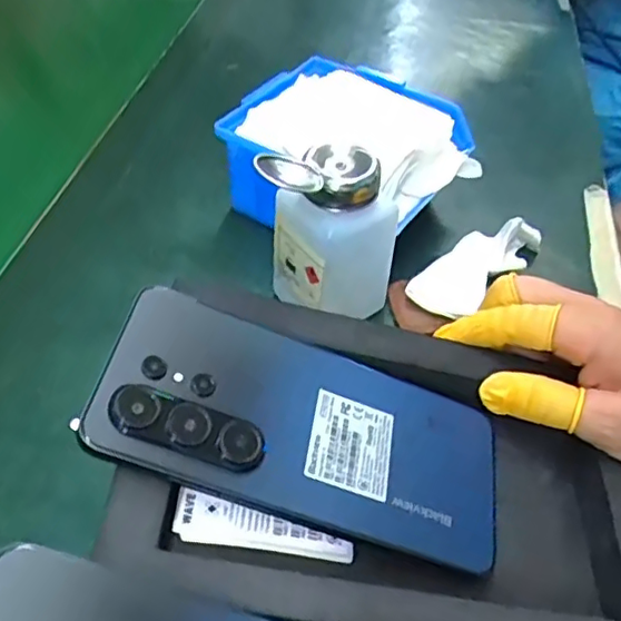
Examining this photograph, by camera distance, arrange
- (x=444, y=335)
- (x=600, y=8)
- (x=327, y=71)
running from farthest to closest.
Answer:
1. (x=600, y=8)
2. (x=327, y=71)
3. (x=444, y=335)

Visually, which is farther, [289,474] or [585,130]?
[585,130]

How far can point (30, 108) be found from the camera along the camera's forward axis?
1125mm

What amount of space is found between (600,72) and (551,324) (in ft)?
2.748

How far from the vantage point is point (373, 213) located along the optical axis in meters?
0.331

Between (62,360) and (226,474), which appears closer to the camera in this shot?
(226,474)

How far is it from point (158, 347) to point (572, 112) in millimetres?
753

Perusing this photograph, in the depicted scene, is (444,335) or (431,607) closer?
(431,607)

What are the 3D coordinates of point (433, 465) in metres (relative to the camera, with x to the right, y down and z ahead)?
(0.053, 0.066, 0.280)

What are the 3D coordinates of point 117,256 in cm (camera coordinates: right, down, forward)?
(-12.6, -3.5, 42.6)

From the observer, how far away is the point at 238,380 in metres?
0.264

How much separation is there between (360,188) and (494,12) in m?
0.631

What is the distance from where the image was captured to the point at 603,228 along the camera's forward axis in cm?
45.6

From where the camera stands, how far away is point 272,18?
89.6 centimetres

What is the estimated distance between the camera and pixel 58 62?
107.2 cm

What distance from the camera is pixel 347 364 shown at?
29.1 cm

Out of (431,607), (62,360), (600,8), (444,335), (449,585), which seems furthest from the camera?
(600,8)

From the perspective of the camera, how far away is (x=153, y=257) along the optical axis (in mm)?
429

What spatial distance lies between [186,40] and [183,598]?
1.891 feet

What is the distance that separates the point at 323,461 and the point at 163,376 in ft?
0.234

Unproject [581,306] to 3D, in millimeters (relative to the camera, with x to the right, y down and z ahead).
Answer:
(121, -2, 293)

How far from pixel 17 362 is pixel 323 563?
0.702 feet

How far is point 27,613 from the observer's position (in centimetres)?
19.1
